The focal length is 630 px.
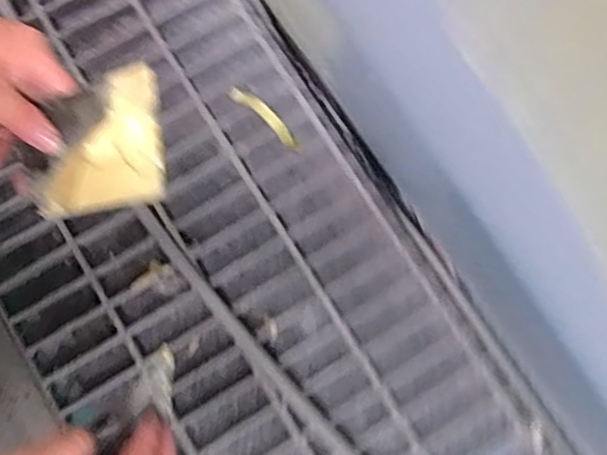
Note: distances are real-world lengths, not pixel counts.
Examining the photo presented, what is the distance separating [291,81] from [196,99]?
11.7cm

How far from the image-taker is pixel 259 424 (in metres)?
0.689

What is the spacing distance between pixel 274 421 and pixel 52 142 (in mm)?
430

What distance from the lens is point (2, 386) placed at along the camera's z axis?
2.125 ft

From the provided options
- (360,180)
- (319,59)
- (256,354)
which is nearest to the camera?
(319,59)

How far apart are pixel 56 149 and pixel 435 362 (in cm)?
51.8

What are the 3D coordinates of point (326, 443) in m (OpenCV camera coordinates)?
(0.022, 0.233, 0.678)

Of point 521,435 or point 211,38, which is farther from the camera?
point 211,38

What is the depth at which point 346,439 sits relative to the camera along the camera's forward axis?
0.684m

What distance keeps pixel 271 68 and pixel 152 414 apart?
54.9 cm

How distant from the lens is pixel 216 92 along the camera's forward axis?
790 mm

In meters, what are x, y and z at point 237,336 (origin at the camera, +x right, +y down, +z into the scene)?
(-0.075, 0.121, 0.691)

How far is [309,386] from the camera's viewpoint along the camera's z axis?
2.345 feet

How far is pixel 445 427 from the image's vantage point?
0.727 metres

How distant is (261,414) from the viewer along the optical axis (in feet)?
2.261

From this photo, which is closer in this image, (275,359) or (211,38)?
(275,359)

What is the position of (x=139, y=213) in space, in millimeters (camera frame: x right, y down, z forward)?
(-189, -17, 708)

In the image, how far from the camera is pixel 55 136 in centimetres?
37.8

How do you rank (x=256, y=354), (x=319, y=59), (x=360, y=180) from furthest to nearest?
(x=360, y=180)
(x=256, y=354)
(x=319, y=59)

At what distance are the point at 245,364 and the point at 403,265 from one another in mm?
219

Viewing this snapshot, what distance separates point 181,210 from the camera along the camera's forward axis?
74.6 centimetres

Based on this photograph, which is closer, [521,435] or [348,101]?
[348,101]

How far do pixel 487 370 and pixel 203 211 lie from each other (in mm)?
372
